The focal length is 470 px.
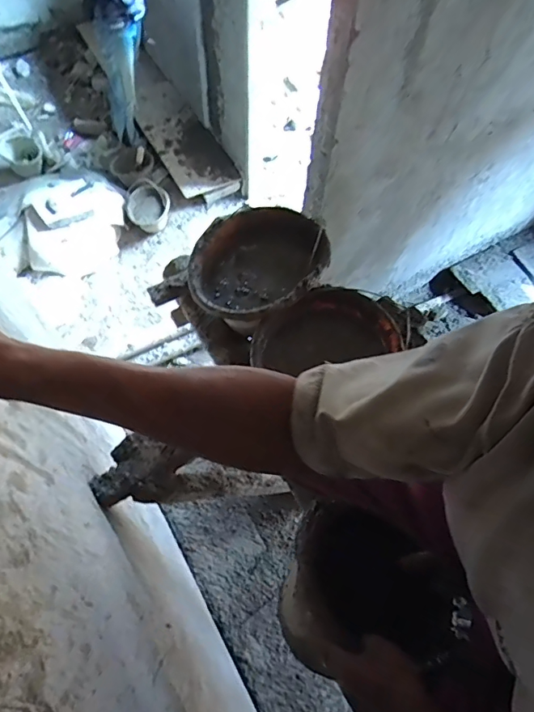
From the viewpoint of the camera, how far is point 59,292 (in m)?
2.706

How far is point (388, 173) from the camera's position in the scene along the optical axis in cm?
166.4

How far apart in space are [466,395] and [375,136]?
1.425m

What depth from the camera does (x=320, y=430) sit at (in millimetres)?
345

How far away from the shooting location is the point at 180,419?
0.352 metres

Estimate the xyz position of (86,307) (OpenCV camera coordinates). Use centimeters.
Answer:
(-105.3, -28.5, 273.0)

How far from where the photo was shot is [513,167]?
6.611ft

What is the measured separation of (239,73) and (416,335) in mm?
2036

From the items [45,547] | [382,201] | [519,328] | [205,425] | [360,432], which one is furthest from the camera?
[382,201]

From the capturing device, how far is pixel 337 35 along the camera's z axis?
114.2 cm

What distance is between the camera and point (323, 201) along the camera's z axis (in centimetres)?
166.4

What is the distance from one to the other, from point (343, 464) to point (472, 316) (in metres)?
2.590

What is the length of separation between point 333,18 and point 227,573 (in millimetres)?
2030

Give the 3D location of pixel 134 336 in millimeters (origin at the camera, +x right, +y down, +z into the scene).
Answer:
(-767, -115, 2720)

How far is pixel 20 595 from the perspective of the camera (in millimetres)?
428

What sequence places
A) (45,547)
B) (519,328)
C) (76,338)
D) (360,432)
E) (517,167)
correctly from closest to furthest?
(519,328)
(360,432)
(45,547)
(517,167)
(76,338)

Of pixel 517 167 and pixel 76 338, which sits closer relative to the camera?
pixel 517 167

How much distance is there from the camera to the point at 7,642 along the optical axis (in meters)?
0.367

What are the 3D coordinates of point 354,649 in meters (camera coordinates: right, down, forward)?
(0.103, 0.344, 0.549)

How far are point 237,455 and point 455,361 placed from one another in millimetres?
177

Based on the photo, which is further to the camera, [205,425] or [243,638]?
[243,638]

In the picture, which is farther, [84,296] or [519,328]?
[84,296]

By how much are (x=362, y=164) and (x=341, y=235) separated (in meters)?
0.378
